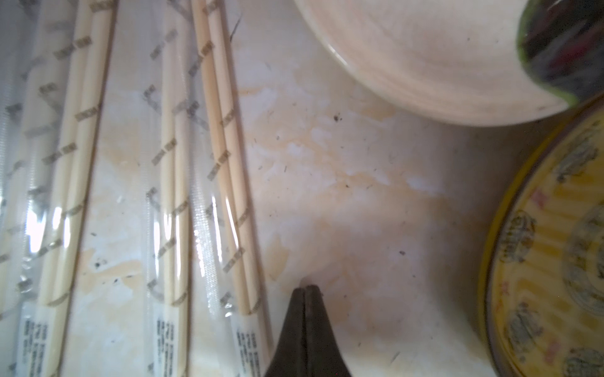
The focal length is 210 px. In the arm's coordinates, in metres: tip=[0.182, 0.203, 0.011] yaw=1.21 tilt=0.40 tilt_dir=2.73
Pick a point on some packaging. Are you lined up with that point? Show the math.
Packaging: pixel (196, 190)
Where the gripper would land: (305, 300)
Offset right in the picture ≈ -0.049 m
Offset up in the picture ≈ 0.048 m
Picture right, in the arm's axes = (cos(yaw), sin(yaw)) = (cos(1.21), sin(1.21)) = (0.353, 0.936)
Picture up, in the arm's axes = (-sin(yaw), cos(yaw)) = (-0.936, 0.353)
Move = offset right × picture right + offset up × picture up = -0.049 × (0.353, 0.936) + 0.048 × (-0.936, 0.353) = (-0.062, -0.029) m
Goal = tip + move = (0.182, 0.203) + (-0.062, -0.029) = (0.120, 0.174) m
Distance to move = √((-0.062)² + (-0.029)²) = 0.068 m
Lined up (within 0.02 m)? 0.068 ≥ 0.02, so no
